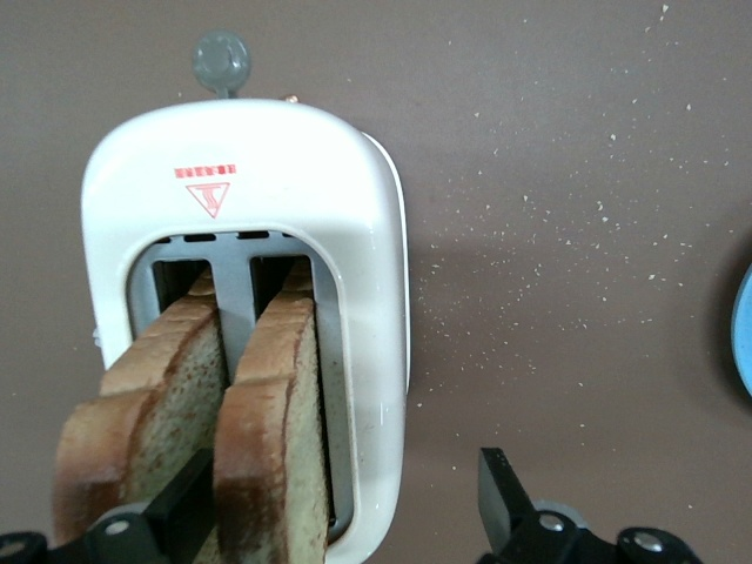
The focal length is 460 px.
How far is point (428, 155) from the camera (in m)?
0.321
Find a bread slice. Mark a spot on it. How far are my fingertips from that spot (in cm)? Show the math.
Where the fingertips would meet: pixel (351, 459), depth ≈ 16.4 cm
Bread slice: pixel (129, 440), depth ≈ 12.9 cm
Forward = object depth − fingertip depth = 12.9 − 16.4 = -3.5 cm
Right of the fingertips ≈ -6.1 cm
Down from the fingertips ≈ -1.9 cm
Straight-line distance = √(forward² + right² + down²) = √((-3.5)² + (-6.1)² + (-1.9)²) = 7.3 cm
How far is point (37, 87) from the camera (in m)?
0.326
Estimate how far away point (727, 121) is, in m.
0.305
